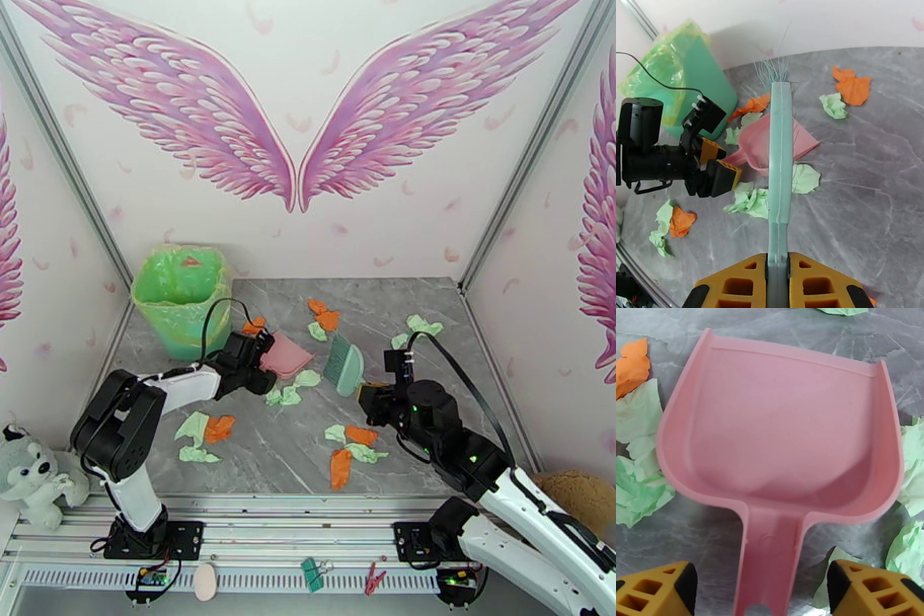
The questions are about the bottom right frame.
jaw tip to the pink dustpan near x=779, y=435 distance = 8.0 centimetres.
